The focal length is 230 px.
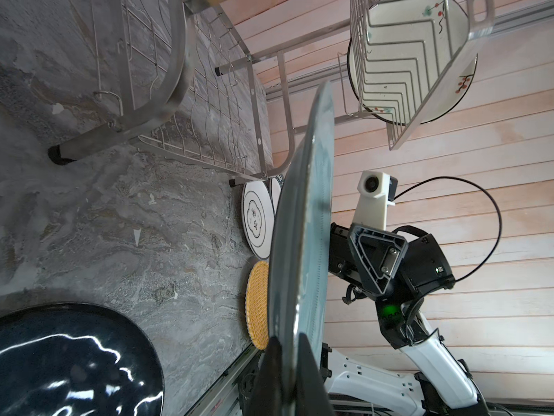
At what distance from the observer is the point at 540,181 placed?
25.10 inches

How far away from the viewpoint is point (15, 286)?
7.00 inches

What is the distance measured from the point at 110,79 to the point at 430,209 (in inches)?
32.47

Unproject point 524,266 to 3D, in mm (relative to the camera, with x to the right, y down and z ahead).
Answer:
(717, 159, 635)

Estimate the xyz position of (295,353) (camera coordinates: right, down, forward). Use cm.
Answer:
(0.6, 4.5, 7.5)

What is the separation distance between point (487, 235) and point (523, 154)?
243mm

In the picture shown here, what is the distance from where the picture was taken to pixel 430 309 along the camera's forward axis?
2.298ft

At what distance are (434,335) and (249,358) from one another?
34.1 centimetres

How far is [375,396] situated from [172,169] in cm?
52.3

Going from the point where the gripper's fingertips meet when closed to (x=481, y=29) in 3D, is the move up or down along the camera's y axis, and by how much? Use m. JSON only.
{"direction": "up", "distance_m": 0.144}

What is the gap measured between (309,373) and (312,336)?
0.077ft

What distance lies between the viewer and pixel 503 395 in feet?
2.02

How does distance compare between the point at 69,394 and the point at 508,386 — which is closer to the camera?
the point at 69,394

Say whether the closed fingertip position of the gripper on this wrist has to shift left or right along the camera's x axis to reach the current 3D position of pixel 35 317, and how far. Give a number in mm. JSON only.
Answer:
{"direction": "left", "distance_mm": 176}

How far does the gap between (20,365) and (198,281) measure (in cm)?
20.8

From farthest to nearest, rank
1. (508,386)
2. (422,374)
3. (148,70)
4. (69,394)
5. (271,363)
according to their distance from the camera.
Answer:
(508,386) > (422,374) > (148,70) > (69,394) > (271,363)

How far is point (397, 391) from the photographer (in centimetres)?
42.4

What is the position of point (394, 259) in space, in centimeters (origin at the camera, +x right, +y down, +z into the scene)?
(13.0, 5.3, 24.9)

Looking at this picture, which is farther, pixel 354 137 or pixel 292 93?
pixel 292 93

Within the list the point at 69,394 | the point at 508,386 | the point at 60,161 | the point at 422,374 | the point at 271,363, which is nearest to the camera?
the point at 271,363

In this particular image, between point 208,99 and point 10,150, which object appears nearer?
point 10,150

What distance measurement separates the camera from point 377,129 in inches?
31.14

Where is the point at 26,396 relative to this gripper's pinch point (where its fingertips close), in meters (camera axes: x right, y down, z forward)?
(-0.177, 0.069, 0.073)

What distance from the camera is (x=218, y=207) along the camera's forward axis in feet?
1.47

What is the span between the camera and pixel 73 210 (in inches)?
8.69

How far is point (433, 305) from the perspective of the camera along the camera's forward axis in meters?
0.70

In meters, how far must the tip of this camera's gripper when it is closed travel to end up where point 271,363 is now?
0.02
